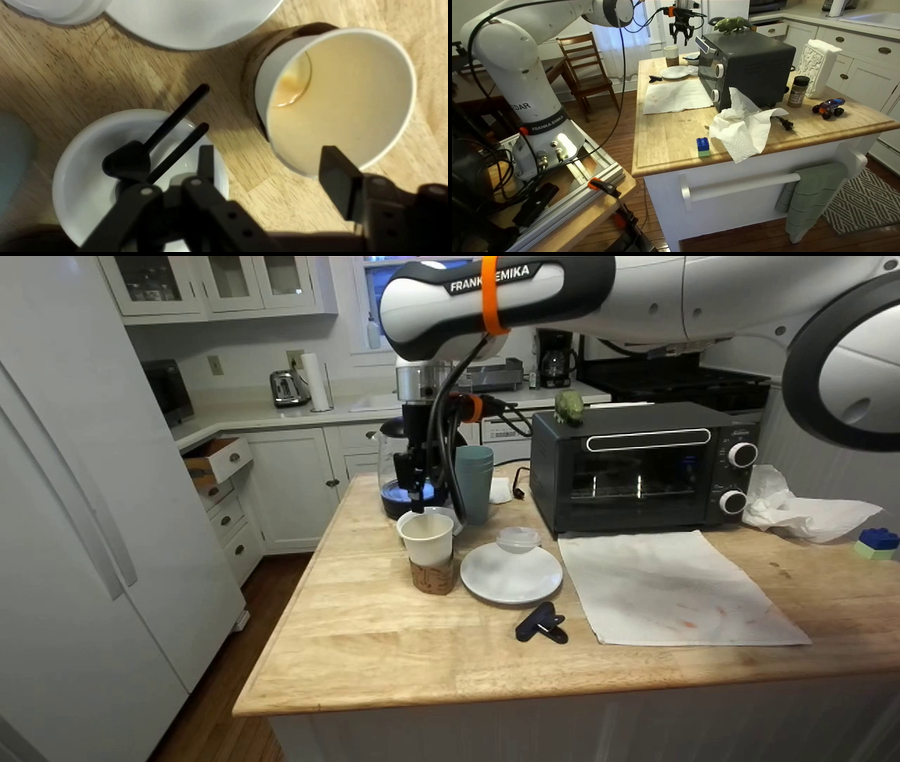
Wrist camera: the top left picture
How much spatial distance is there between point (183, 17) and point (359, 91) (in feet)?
0.464

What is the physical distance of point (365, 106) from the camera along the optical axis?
0.219 meters

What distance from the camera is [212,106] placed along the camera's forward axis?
0.280 m

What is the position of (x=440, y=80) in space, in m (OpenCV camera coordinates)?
(0.207, -0.044, 0.308)

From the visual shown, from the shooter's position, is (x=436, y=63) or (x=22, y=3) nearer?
(x=22, y=3)

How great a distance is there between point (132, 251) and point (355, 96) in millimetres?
192

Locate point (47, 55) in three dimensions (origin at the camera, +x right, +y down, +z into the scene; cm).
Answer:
(-14.0, -5.6, 24.1)

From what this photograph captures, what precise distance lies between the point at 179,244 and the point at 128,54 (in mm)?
173

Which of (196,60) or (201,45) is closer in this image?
(201,45)

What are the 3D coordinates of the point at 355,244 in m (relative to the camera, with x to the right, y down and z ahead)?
(0.039, 0.035, 0.094)

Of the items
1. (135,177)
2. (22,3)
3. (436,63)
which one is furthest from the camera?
(436,63)

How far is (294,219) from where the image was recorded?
13.04 inches

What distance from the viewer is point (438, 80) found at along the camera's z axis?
1.011 ft

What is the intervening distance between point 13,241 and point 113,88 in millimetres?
167

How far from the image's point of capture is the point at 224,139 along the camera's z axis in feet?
0.955

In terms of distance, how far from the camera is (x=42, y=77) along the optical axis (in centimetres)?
24.5

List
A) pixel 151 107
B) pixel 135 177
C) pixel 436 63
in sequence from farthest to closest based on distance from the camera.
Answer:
pixel 436 63 → pixel 151 107 → pixel 135 177

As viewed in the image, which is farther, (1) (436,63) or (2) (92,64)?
(1) (436,63)

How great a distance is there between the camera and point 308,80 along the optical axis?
11.06 inches

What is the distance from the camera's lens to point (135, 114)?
0.232 metres

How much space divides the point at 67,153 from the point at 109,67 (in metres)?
0.076

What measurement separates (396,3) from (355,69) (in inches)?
4.11

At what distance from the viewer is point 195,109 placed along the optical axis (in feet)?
0.910
